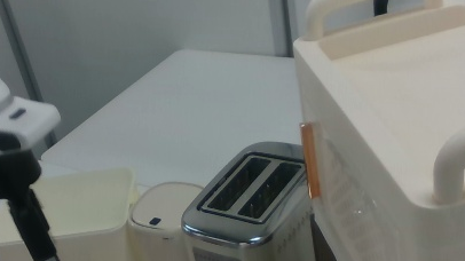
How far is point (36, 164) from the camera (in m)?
0.79
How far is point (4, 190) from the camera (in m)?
0.77
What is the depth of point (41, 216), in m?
0.80
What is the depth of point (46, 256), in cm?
76.6
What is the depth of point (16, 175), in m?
0.76
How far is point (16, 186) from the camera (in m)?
0.77
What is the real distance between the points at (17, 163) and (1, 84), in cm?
8.7
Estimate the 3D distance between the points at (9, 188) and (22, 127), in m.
0.09
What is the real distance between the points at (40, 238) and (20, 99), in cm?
15.5
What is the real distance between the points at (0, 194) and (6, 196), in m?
0.007
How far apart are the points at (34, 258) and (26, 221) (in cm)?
4.3
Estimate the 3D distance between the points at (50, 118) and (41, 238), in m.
0.13
